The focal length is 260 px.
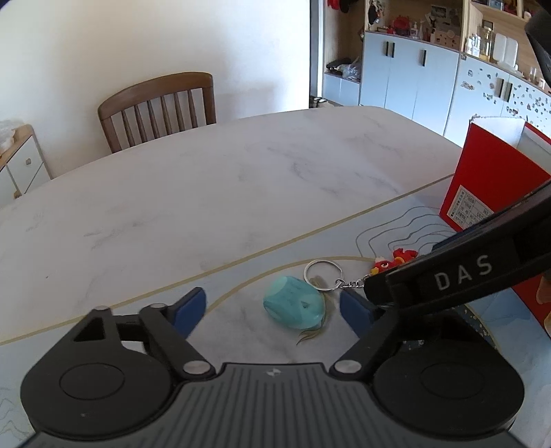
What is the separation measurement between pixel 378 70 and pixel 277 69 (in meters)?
1.480

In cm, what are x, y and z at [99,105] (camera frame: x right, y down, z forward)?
(-60.9, -43.2, 67.3)

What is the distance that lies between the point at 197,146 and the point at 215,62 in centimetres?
78.1

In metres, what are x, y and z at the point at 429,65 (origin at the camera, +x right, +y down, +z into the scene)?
(1.205, -1.271, 1.422)

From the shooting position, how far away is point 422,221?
230 mm

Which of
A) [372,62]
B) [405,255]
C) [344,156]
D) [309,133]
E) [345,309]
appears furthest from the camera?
[372,62]

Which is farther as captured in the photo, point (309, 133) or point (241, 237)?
point (309, 133)

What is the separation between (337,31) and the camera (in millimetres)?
2226

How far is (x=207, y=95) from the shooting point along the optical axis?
2.837ft

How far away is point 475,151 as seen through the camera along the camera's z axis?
0.169m

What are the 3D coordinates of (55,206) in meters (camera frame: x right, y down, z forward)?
(-0.306, -0.032, 0.263)

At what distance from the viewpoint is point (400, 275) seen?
0.092m

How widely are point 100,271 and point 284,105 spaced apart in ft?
3.867

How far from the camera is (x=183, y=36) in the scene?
74.0 cm

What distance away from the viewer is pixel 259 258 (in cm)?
20.2

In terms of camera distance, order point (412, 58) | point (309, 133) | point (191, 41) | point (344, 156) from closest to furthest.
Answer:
point (344, 156) → point (309, 133) → point (191, 41) → point (412, 58)

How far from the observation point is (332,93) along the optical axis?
2601 mm

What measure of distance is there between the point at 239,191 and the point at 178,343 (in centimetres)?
21.0

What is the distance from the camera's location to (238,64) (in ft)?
3.041

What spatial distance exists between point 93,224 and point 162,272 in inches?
4.91

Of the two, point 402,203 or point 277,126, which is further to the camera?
point 277,126

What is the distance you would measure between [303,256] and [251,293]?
0.170 ft

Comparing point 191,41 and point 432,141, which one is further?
point 191,41
